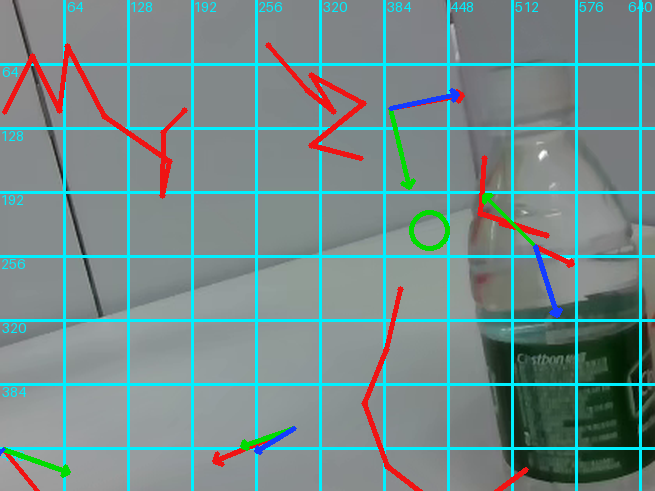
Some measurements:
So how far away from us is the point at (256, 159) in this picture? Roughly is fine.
Approximately 0.88 m.
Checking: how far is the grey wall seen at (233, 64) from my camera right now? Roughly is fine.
Approximately 0.85 m.
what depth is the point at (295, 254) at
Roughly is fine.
Approximately 0.91 m.
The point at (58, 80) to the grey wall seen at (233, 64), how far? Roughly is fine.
Approximately 0.16 m.
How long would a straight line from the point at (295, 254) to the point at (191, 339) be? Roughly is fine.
Approximately 0.21 m.
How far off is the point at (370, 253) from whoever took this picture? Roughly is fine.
Approximately 0.87 m.
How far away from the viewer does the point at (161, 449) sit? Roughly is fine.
Approximately 0.52 m.
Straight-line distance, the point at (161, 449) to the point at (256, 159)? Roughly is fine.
Approximately 0.41 m.
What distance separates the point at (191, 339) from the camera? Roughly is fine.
Approximately 0.71 m.
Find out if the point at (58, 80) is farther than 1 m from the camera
No.
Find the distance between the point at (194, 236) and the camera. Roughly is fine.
Approximately 0.86 m.
